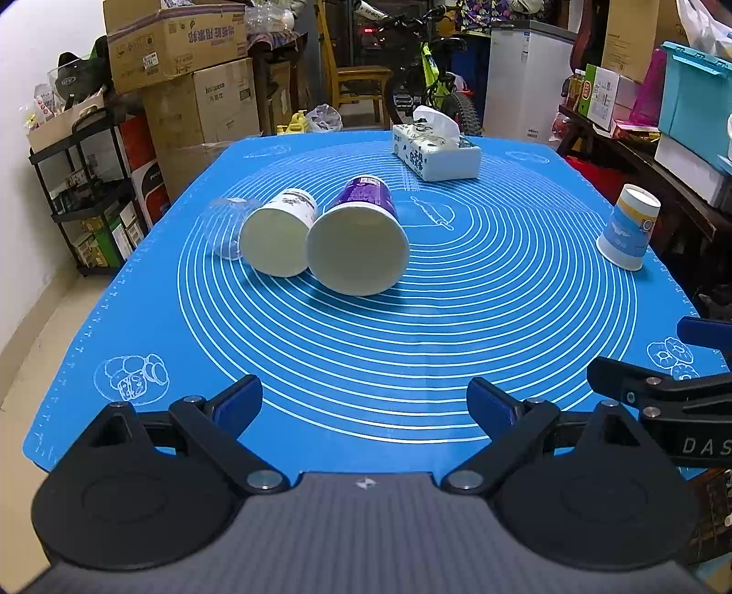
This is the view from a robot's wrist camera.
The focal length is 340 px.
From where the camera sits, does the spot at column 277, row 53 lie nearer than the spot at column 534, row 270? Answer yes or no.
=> No.
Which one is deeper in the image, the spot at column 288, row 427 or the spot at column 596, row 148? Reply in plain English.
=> The farther one is the spot at column 596, row 148.
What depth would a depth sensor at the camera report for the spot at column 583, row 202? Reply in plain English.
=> 431 millimetres from the camera.
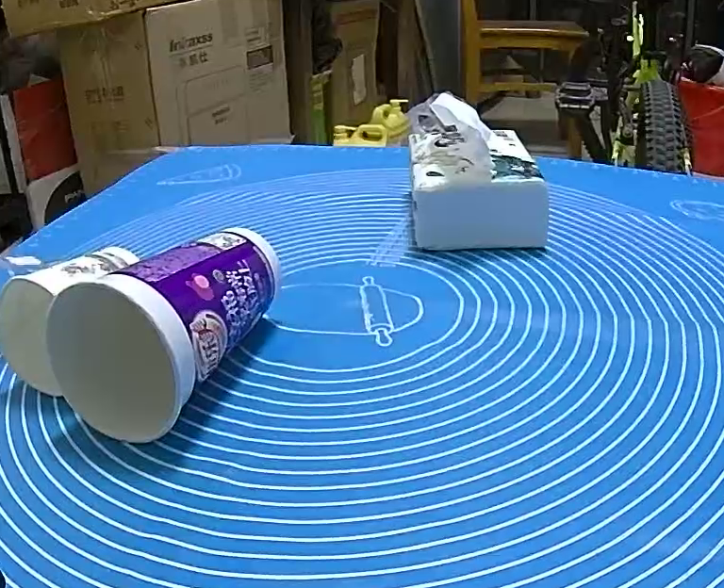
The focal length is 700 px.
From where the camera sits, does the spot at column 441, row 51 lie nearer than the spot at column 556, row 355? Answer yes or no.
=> No.
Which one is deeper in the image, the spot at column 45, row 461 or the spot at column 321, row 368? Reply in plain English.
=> The farther one is the spot at column 321, row 368.
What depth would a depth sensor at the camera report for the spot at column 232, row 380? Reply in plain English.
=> 358 millimetres from the camera.
